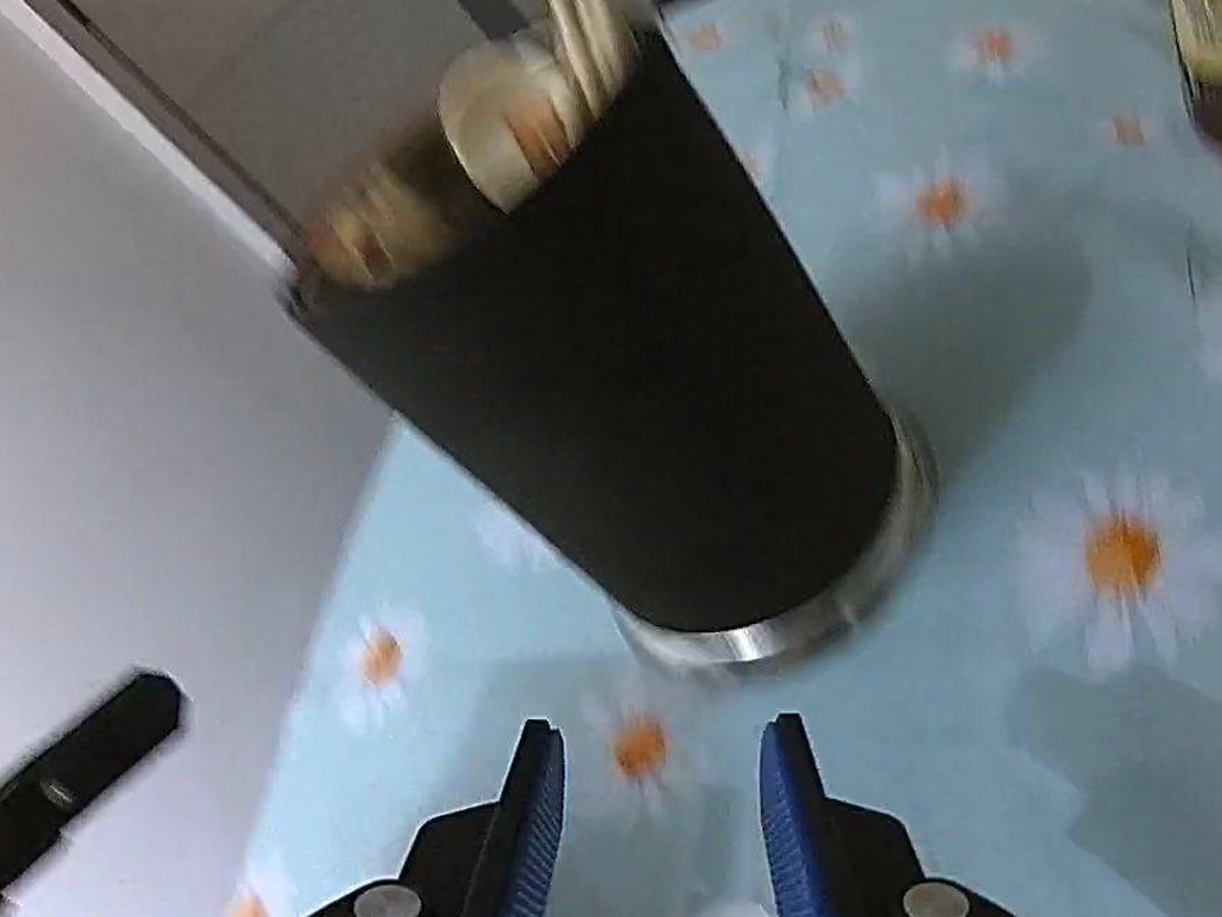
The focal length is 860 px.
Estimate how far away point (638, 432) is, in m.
0.186
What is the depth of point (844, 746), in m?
0.227
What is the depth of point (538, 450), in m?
0.190
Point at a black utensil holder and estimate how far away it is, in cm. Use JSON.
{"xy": [629, 359], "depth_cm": 17.3}
